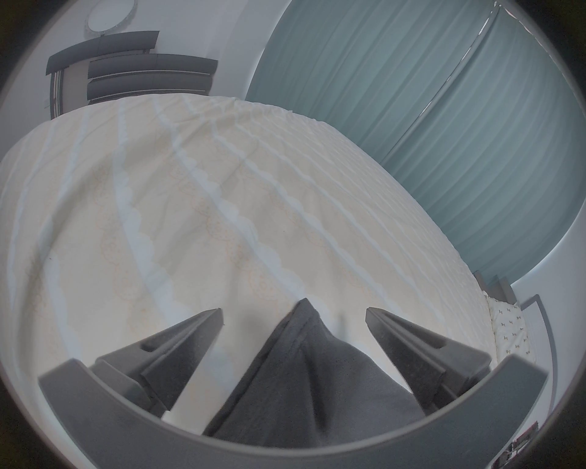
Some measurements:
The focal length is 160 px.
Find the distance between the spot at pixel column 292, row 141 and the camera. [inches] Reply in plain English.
As far as I can tell, the spot at pixel column 292, row 141 is 13.4 in from the camera.
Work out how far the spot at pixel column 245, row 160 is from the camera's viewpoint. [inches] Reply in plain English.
The spot at pixel column 245, row 160 appears at a camera distance of 7.9 in.
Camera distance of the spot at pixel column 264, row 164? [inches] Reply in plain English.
Seen from the camera, the spot at pixel column 264, row 164 lies at a depth of 8.5 in.
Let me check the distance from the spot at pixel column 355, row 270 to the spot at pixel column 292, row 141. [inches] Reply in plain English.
The actual distance between the spot at pixel column 355, row 270 and the spot at pixel column 292, row 141 is close to 12.6 in.
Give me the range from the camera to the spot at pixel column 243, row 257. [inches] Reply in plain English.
The spot at pixel column 243, row 257 is at a depth of 4.6 in.
